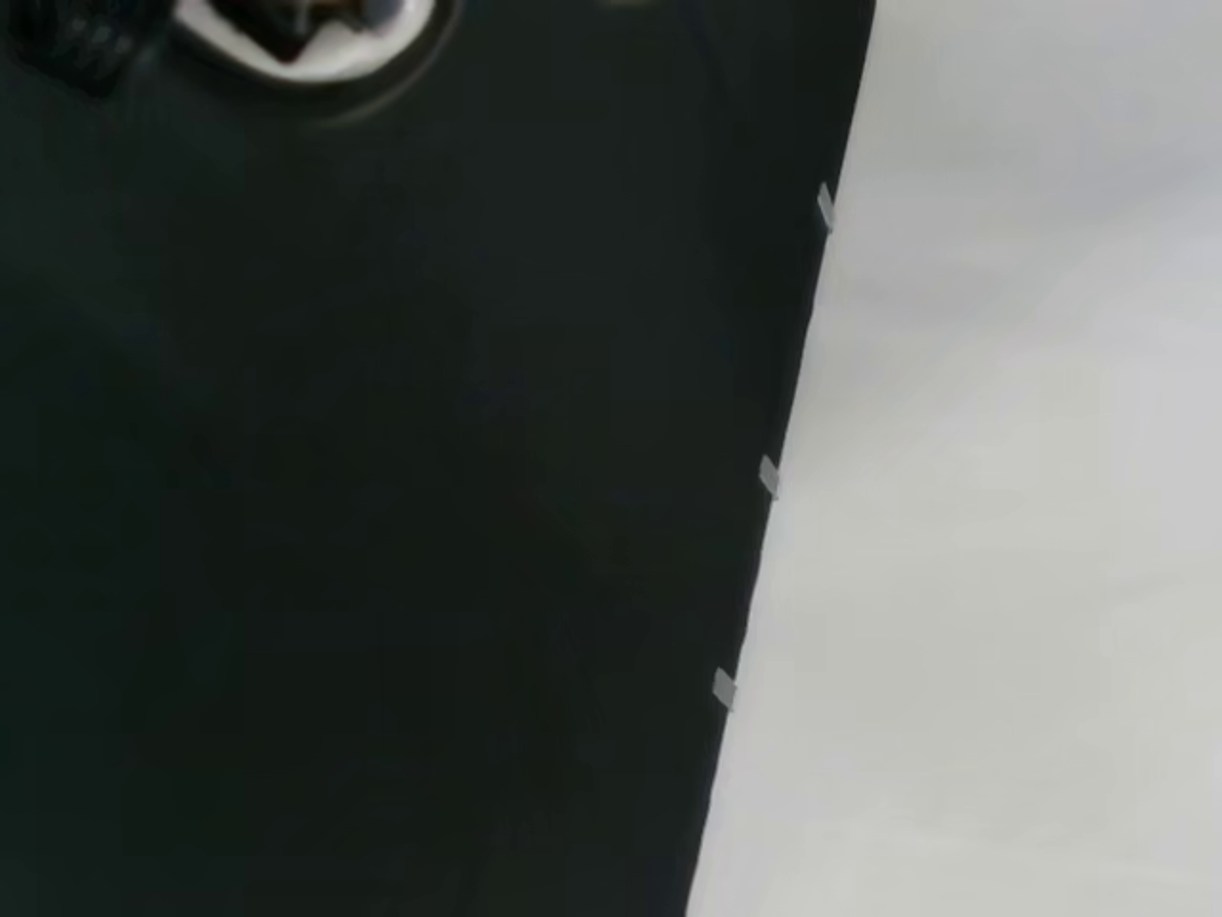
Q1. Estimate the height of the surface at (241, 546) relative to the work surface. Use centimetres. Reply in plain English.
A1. Measured up from the work surface, the surface at (241, 546) is at 0.0 cm.

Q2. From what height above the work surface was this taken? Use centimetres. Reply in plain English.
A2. The lens's height over the work surface is 30.2 cm.

